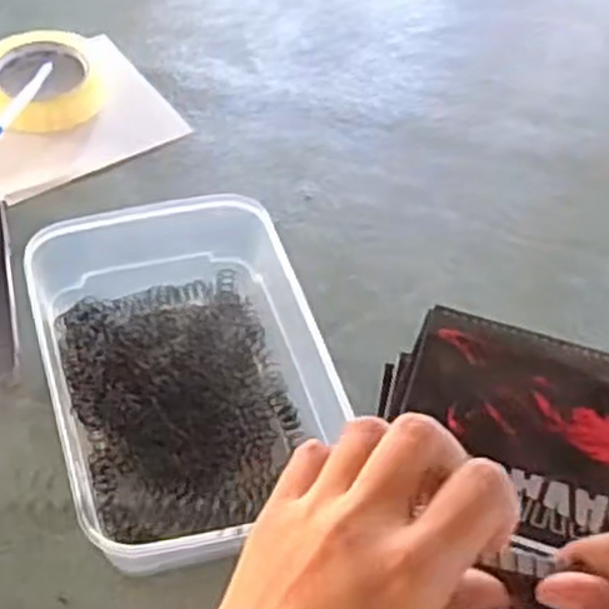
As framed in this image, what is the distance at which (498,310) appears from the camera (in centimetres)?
63.0

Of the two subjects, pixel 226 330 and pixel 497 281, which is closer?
pixel 226 330

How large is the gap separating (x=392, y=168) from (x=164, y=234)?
0.673 ft

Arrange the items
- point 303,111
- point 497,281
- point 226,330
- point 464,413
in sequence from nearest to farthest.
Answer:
1. point 464,413
2. point 226,330
3. point 497,281
4. point 303,111

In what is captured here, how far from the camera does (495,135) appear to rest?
0.753 meters

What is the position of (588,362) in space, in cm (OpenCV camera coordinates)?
(17.5, 3.8, 56.3)

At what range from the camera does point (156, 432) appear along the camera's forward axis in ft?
1.640

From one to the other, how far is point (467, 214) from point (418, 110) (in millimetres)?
116

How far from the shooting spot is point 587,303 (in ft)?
2.149

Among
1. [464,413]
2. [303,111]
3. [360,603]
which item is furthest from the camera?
[303,111]

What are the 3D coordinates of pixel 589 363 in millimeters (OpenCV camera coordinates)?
(176, 39, 562)

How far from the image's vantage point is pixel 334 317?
62.2 cm

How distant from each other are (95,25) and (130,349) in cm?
41.4

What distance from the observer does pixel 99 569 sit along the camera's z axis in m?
0.467

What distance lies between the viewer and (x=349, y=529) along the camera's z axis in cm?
25.4

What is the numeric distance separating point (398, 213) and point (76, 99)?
0.914 feet

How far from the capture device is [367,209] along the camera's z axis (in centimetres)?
67.8

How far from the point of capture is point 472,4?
0.884 metres

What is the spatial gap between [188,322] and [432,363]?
0.159 m

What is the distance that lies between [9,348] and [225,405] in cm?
15.1

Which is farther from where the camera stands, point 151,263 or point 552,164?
point 552,164

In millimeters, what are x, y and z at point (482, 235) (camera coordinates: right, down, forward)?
(130, -48, 677)

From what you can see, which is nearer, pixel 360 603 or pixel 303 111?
pixel 360 603
